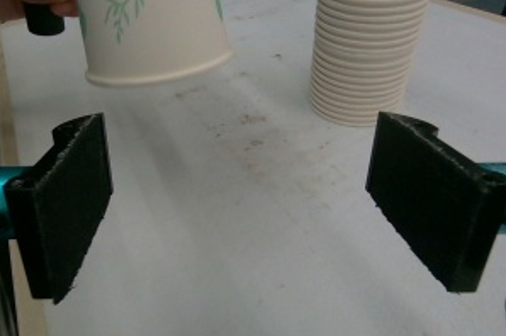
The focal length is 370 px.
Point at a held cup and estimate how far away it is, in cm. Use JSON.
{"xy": [148, 11], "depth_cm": 13.8}
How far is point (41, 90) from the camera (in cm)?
36.4
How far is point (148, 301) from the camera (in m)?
0.19
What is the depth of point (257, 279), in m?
0.19
